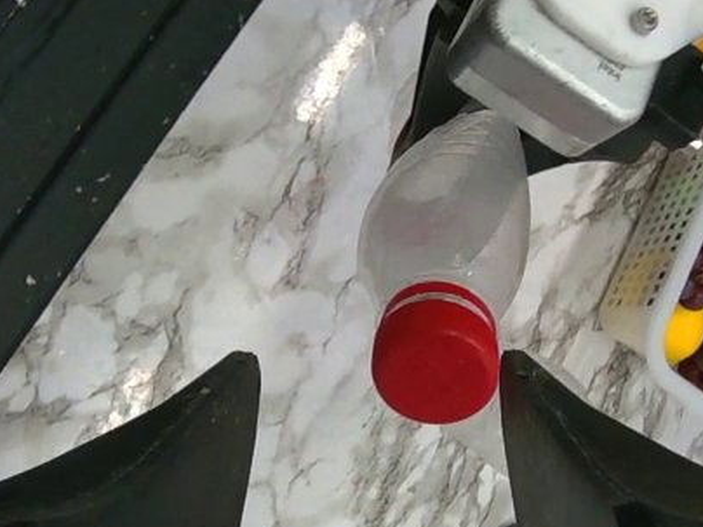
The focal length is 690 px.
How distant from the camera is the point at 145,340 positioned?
0.422m

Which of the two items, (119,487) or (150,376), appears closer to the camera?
(119,487)

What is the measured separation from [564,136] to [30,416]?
1.172ft

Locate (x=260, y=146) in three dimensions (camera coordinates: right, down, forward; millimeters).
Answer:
(-57, -74, 440)

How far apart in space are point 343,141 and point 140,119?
0.418ft

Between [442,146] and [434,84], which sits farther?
[434,84]

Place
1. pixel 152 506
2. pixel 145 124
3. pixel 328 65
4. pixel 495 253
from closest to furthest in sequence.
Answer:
pixel 152 506, pixel 495 253, pixel 145 124, pixel 328 65

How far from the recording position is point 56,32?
39.6 centimetres

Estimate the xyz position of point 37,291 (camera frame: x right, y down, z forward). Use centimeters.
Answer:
(-17.9, 1.6, 40.3)

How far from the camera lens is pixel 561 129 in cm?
15.5

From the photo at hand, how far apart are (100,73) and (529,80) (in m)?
0.326

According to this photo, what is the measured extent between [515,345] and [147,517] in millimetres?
458

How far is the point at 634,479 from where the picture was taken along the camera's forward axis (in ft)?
0.251

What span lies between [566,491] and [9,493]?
68 mm

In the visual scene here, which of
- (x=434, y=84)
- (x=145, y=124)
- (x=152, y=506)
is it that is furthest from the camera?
(x=145, y=124)

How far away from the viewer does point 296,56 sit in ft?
1.460

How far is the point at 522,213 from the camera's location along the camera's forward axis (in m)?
0.218

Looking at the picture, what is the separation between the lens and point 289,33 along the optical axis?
443 mm

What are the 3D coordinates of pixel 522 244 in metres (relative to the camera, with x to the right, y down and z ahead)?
(0.056, -0.006, 0.218)

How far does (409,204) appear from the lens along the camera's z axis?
0.206 meters

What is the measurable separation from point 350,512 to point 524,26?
40.6cm

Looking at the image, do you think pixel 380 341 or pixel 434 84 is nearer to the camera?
pixel 380 341

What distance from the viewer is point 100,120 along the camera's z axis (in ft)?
1.345
